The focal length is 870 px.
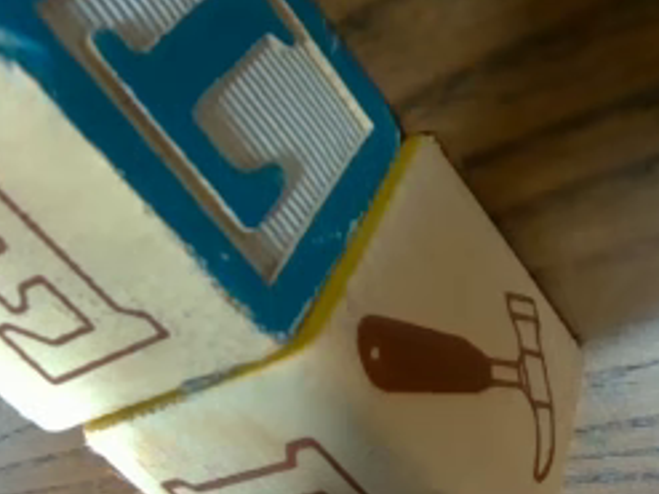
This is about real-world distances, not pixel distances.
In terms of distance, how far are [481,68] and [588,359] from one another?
0.112 feet

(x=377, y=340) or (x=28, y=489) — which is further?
(x=28, y=489)

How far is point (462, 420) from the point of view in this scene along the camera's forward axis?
0.072 meters

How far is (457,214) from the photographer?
8.0 centimetres

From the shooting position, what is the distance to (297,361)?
6.2 cm

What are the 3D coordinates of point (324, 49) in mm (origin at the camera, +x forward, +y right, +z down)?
(75, 0, -16)

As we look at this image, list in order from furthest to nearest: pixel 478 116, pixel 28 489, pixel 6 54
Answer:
pixel 28 489, pixel 478 116, pixel 6 54

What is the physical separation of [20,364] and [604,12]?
54 mm

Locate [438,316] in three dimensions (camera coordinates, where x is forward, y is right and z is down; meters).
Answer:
(0.073, 0.009, 0.006)

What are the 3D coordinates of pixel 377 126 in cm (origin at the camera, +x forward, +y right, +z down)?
(7.7, 0.4, -1.0)

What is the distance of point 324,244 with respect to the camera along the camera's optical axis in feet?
0.222

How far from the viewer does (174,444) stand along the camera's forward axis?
70mm

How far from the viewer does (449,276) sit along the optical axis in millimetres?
76

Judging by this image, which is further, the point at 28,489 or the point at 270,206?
the point at 28,489

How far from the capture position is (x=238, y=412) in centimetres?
6.6

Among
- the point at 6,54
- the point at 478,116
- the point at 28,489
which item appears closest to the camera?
the point at 6,54

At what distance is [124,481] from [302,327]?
8.8 cm

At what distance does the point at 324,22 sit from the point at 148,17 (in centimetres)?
2.0

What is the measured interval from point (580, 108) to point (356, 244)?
0.023 m

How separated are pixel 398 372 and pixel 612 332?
3.1 cm

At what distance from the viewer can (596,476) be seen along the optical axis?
101 millimetres

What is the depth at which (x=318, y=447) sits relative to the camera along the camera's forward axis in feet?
0.217

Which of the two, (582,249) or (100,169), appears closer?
(100,169)
